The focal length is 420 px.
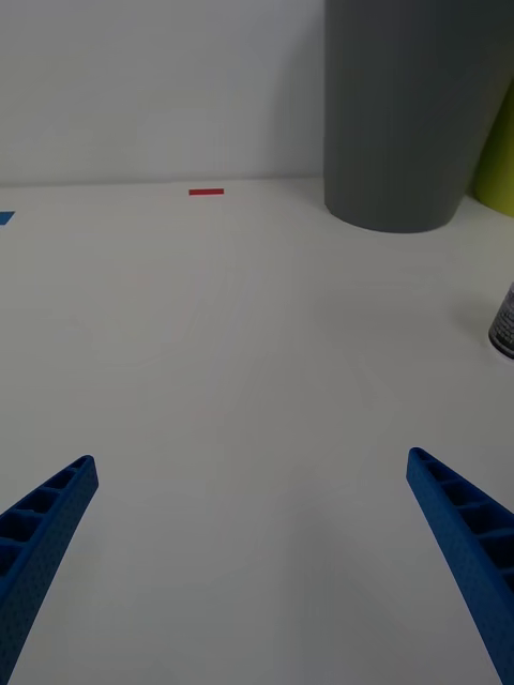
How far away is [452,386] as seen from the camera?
0.29m

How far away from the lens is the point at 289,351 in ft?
1.04

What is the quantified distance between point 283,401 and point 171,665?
153 millimetres

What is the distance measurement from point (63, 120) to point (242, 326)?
0.40 m

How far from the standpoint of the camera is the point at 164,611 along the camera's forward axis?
188 millimetres

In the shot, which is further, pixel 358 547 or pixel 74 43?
pixel 74 43

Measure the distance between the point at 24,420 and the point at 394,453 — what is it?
0.23 metres

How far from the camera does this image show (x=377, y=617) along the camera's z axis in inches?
7.32

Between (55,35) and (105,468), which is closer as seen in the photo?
(105,468)

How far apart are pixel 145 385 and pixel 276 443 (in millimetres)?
101

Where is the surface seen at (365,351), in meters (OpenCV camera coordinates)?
(0.083, 0.005, 0.318)

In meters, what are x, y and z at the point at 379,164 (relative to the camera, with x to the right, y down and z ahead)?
(0.125, -0.182, 0.421)

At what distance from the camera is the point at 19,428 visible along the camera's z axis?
0.26m

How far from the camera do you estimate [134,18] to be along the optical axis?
45.8cm

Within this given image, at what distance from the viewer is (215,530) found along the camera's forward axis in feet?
0.71

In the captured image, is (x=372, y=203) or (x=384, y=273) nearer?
(x=384, y=273)

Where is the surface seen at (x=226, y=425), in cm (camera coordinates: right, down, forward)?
(-1.8, 5.1, 26.6)

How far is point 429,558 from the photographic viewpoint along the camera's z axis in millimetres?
205

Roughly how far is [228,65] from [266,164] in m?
0.12

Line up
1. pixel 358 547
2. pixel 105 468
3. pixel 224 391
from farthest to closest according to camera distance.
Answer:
pixel 224 391 > pixel 105 468 > pixel 358 547

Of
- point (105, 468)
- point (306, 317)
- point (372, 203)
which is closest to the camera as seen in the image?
point (105, 468)

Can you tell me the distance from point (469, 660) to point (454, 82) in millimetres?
410

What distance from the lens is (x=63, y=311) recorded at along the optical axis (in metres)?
0.35
